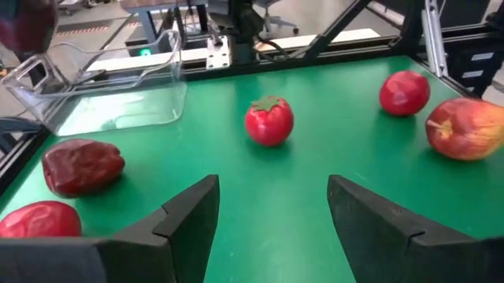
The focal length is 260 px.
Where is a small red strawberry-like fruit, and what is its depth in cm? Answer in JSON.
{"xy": [268, 120], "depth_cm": 33.2}
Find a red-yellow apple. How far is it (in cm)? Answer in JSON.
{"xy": [466, 128], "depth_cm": 28.0}
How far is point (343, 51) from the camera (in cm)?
54.9
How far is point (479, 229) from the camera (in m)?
0.25
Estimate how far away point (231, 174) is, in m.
0.34
